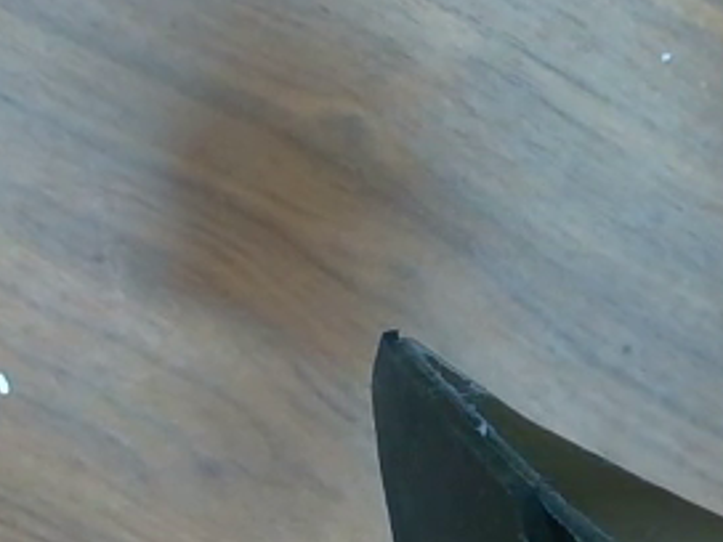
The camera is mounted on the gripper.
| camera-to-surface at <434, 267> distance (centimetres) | 23.2 |
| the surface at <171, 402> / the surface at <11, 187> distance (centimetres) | 6.1 |
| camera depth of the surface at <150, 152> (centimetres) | 22.5 |
